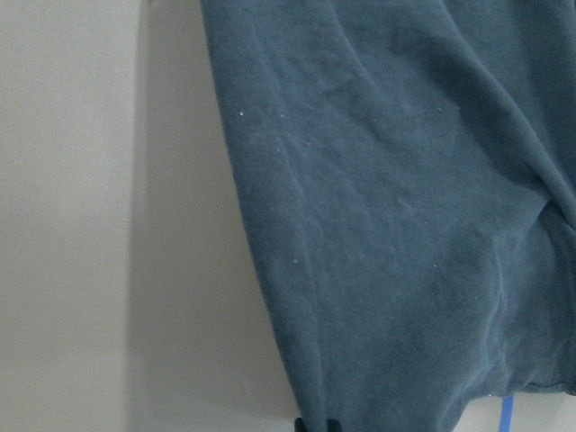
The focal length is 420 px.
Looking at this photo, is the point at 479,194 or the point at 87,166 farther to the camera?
the point at 479,194

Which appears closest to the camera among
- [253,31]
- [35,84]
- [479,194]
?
[35,84]

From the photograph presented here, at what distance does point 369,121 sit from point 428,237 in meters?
0.07

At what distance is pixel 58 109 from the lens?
0.17 m

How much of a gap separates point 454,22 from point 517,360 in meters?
0.20

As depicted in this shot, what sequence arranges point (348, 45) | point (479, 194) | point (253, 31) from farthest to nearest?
point (479, 194) > point (348, 45) > point (253, 31)

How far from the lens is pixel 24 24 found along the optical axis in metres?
0.16

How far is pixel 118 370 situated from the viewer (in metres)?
0.18

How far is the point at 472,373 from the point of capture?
213 millimetres

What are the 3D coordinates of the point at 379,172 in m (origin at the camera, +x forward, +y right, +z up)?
(0.216, 0.047, 0.024)

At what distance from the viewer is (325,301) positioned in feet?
0.62

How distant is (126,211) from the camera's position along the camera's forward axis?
17.9cm

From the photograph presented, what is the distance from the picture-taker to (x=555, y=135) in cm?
27.1

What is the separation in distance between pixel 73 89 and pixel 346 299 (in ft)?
0.48

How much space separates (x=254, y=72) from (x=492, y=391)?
0.717 feet

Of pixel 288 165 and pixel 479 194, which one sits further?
pixel 479 194

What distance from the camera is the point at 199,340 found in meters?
0.19

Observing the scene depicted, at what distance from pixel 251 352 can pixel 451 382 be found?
0.323ft

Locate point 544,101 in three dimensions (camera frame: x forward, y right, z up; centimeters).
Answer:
(27.2, 16.6, 7.6)

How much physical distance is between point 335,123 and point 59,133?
0.404ft

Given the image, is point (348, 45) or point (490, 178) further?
point (490, 178)

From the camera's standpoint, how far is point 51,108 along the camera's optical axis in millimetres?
167

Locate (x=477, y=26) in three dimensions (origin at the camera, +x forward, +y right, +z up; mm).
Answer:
(255, 115, 117)
